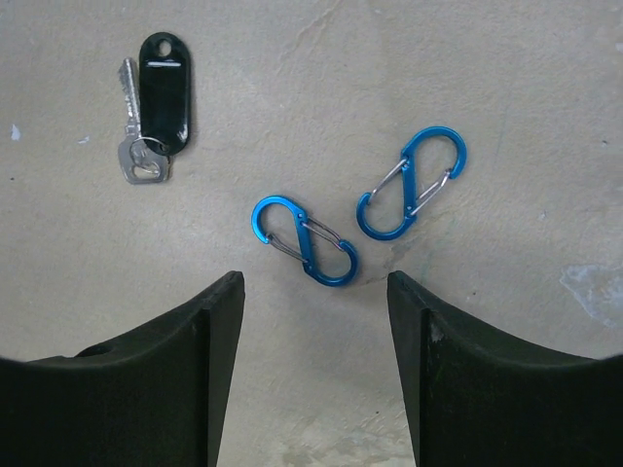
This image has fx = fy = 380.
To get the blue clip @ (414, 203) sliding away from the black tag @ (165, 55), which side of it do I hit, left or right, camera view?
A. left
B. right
A
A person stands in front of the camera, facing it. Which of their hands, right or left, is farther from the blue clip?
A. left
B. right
B
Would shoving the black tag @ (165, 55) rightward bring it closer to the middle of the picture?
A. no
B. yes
B
